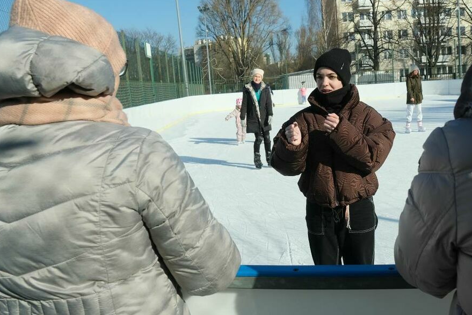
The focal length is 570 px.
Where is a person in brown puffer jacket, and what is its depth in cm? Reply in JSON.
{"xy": [336, 163], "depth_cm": 322.0}
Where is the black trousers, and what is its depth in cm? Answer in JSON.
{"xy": [339, 234], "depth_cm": 324.1}
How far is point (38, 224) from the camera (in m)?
2.577
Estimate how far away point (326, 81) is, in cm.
325.6
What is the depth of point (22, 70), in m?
2.568
